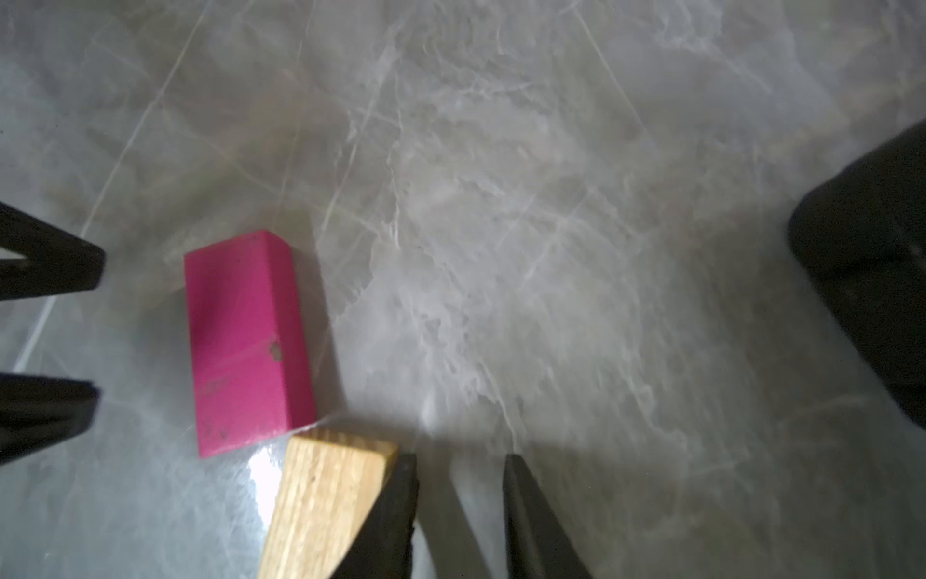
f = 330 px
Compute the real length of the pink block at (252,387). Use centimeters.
5.9 centimeters

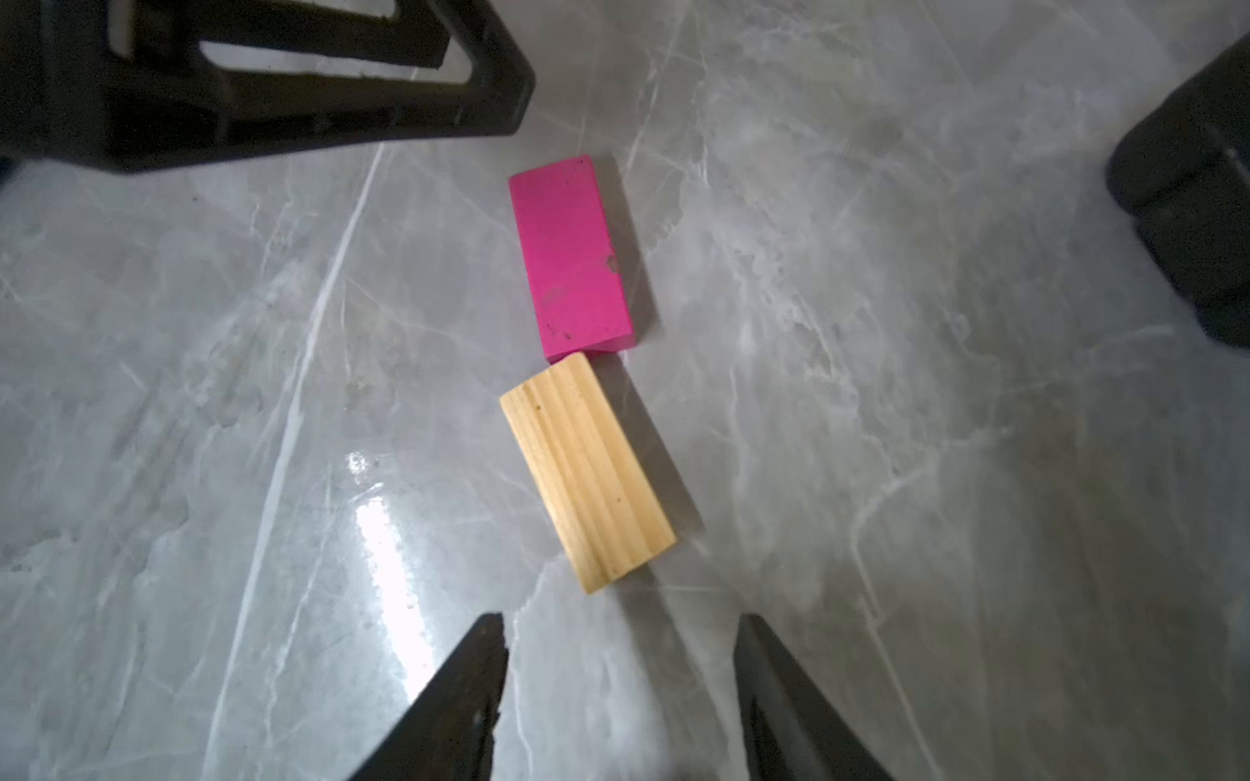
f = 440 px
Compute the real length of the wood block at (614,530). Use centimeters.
5.9 centimeters

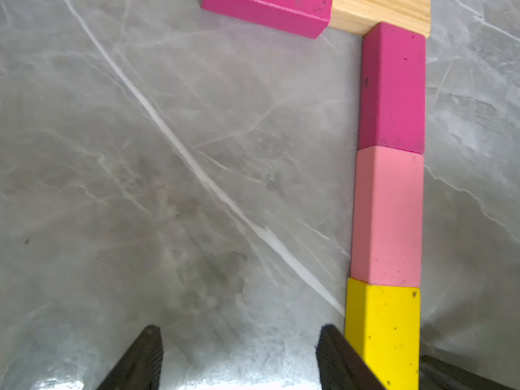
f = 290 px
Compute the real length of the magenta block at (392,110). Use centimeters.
5.9 centimeters

